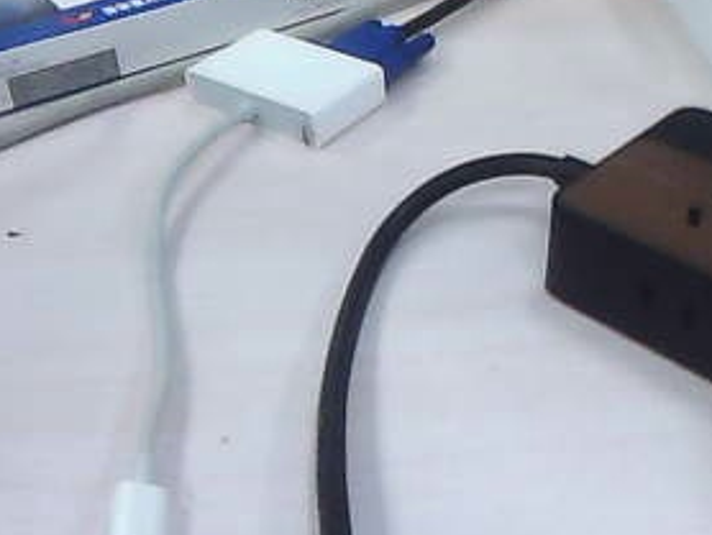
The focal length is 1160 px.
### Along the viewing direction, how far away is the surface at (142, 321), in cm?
33.4 centimetres.

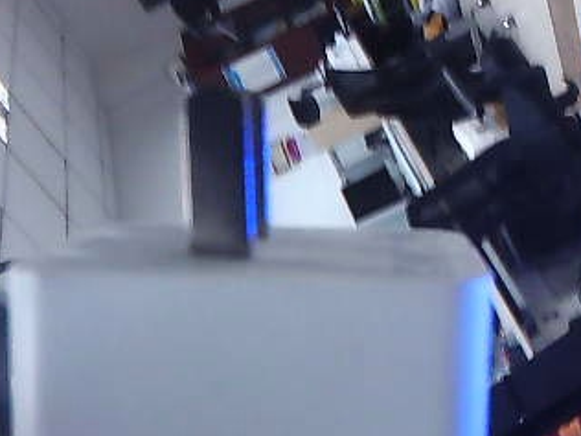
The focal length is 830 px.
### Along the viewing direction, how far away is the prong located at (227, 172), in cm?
8.4 centimetres.

